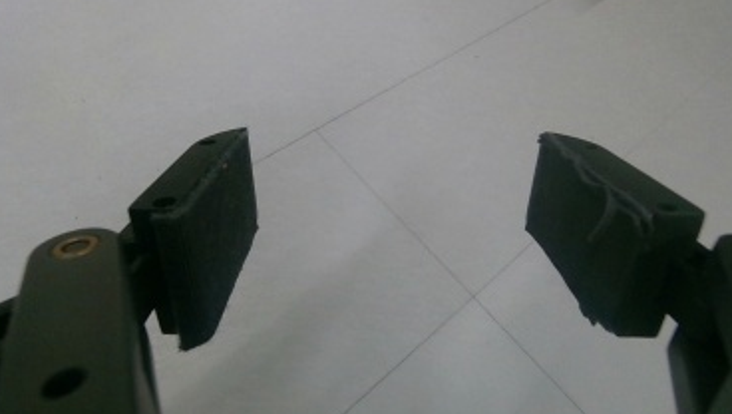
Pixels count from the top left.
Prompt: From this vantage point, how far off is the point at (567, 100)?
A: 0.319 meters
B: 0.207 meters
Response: B

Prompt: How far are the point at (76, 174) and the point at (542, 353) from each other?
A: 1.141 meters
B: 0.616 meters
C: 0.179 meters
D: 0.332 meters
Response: C

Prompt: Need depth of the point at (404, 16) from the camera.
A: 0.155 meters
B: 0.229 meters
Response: B

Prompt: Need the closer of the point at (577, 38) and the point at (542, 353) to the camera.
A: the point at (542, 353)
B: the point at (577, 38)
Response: A

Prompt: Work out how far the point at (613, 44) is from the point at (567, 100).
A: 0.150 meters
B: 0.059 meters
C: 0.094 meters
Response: B

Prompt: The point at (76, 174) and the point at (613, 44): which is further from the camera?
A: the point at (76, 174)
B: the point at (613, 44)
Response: B

